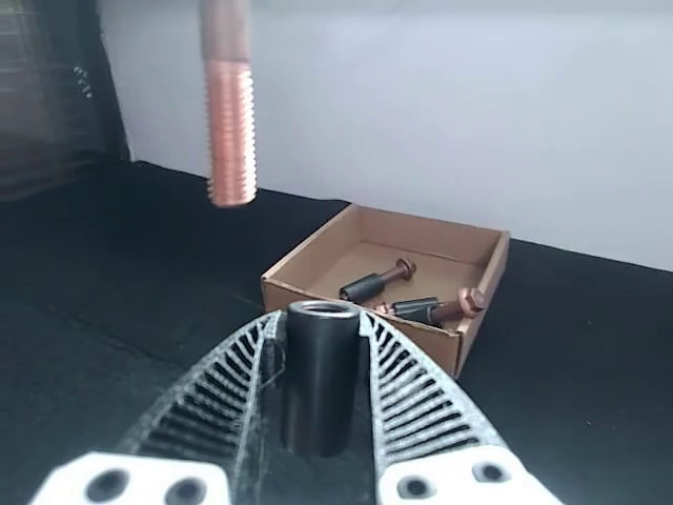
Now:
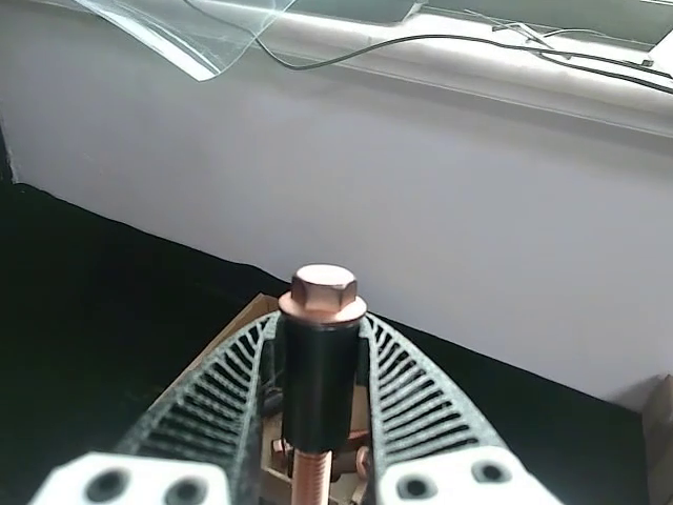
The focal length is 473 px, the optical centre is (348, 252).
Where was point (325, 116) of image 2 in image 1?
[399, 29]
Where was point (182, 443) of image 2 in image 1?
on the gripper
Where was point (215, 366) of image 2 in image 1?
on the gripper
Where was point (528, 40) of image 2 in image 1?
out of view
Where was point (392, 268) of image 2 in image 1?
[475, 175]
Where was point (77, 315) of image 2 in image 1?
[192, 238]
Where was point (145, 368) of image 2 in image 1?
[253, 269]
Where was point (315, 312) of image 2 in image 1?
moved
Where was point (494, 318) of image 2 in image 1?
[587, 208]
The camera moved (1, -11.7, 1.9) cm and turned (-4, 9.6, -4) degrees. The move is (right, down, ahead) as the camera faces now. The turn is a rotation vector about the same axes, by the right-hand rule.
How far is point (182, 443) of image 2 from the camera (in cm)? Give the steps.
Match in image 1: it moves with the camera, so can't triangulate
Estimated depth ≈ 8.5 cm
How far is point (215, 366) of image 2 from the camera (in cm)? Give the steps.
Match in image 1: it moves with the camera, so can't triangulate
Estimated depth ≈ 10.6 cm
